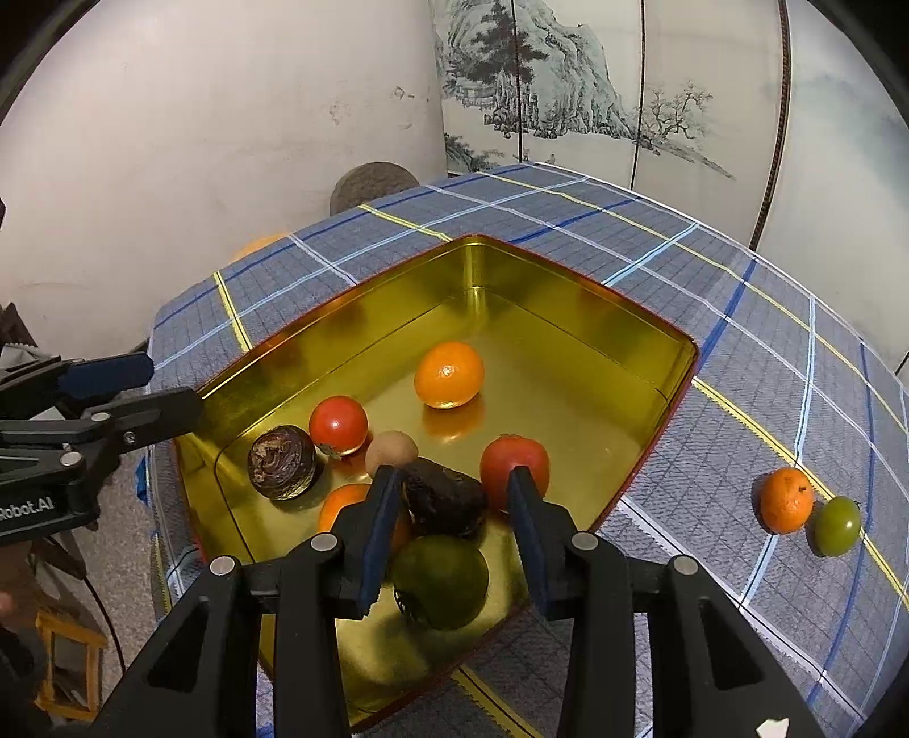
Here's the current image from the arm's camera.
Input: From the camera's view, the space between the green round fruit at (440, 575) and the dark fruit at (282, 455) lies on which side of the dark fruit at (282, 455), left or right?
Output: right
Input: Would a student be correct in claiming the camera is closer to the small orange mandarin at (449, 372) than to the green round fruit at (440, 575)?
Output: no
Input: Suppose the picture is spun 180°: on which side of the dark fruit at (282, 455) does the small orange mandarin at (449, 372) land, right or left?
Output: left
